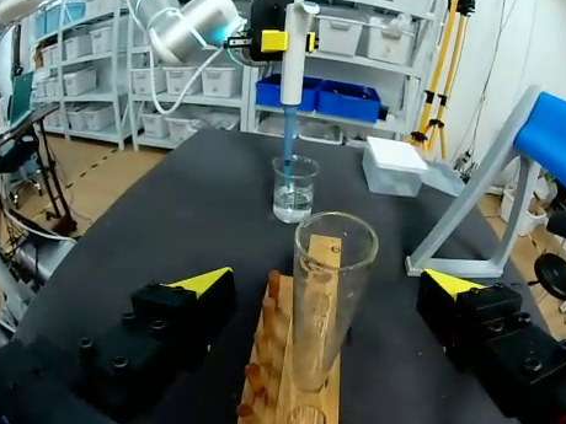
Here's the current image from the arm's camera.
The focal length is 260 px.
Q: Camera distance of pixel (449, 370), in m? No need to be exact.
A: 0.19 m.
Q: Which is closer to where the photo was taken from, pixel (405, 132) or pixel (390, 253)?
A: Pixel (390, 253).
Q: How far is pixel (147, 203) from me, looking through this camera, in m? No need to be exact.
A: 0.40 m.
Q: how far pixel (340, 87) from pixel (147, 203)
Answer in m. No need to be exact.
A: 1.94 m.
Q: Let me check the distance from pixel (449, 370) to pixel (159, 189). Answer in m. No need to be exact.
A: 0.50 m.
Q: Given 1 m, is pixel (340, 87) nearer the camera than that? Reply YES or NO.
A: NO.
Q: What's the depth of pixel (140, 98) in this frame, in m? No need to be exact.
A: 1.85 m.
